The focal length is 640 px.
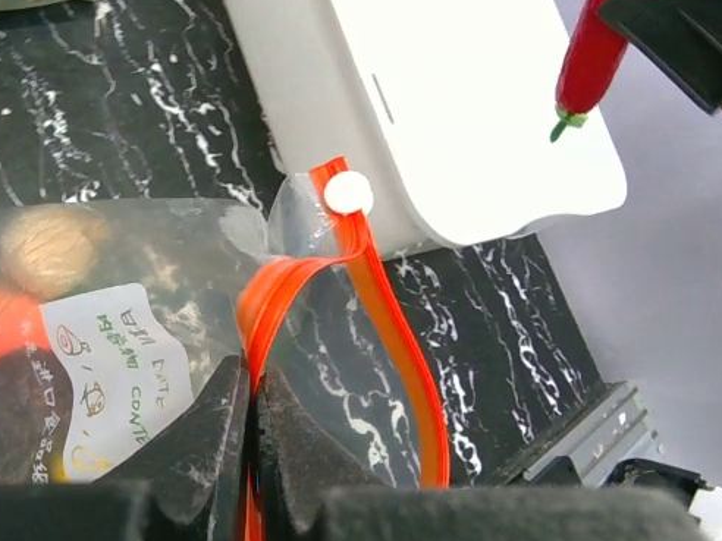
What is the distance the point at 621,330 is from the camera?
2.657 feet

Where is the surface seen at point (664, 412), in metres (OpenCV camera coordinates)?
(0.355, 0.170, 0.808)

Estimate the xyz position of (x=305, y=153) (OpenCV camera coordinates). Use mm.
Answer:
(-46, -94, 514)

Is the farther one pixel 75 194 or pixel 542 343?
pixel 542 343

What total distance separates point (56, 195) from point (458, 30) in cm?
47.3

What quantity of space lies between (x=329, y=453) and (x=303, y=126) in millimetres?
443

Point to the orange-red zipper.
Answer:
(391, 324)

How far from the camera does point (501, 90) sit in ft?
2.121

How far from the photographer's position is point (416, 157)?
435mm

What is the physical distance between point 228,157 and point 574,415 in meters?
0.481

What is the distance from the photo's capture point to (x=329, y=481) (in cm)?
7.9

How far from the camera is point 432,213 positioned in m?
0.426

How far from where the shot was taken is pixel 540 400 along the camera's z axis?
0.700 meters

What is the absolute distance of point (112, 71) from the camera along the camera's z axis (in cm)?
46.2

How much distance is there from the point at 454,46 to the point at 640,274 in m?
0.342

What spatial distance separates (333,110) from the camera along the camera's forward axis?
470 mm

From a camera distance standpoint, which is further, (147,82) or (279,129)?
(279,129)

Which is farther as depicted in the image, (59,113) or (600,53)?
(59,113)
